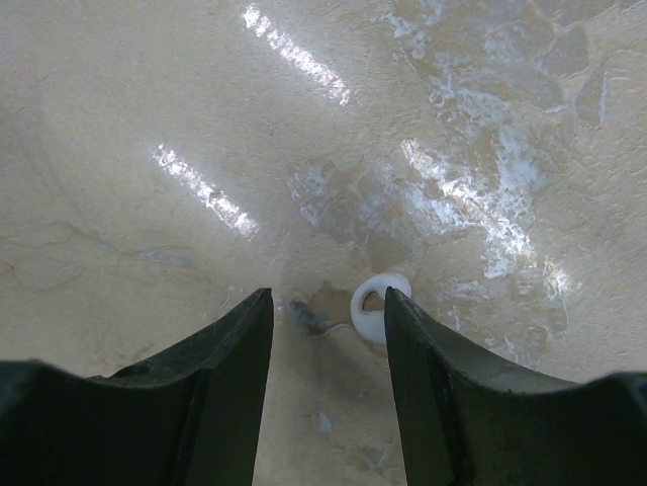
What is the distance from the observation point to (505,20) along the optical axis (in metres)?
0.14

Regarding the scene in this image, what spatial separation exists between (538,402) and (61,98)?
0.676 feet

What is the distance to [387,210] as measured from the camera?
0.519 feet

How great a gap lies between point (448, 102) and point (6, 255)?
207 mm

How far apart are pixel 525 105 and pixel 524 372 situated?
0.11m

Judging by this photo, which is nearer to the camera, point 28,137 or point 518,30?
point 518,30

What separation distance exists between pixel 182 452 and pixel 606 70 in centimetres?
17.5

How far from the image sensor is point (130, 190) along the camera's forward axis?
0.17m

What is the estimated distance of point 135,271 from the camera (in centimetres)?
17.6

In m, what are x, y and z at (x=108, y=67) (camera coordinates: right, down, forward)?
(-0.094, -0.077, 0.166)

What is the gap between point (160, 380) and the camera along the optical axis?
0.210 ft

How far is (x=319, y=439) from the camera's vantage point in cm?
17.4

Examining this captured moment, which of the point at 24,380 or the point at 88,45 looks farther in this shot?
the point at 88,45

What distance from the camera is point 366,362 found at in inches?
6.58

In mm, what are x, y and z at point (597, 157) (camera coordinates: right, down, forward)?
(99, -34, 146)

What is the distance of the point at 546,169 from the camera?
149 millimetres

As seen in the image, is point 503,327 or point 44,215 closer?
point 503,327
